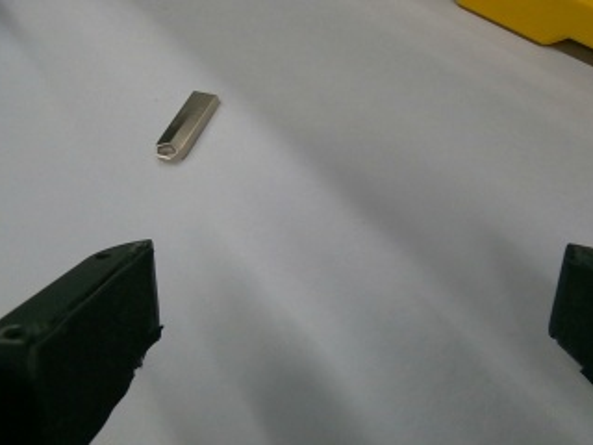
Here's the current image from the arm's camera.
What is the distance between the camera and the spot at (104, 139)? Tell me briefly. The camera is separated from the spot at (104, 139) by 179 mm.
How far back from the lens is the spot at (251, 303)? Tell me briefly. The spot at (251, 303) appears at a camera distance of 131 mm.
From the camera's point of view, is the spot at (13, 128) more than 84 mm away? yep
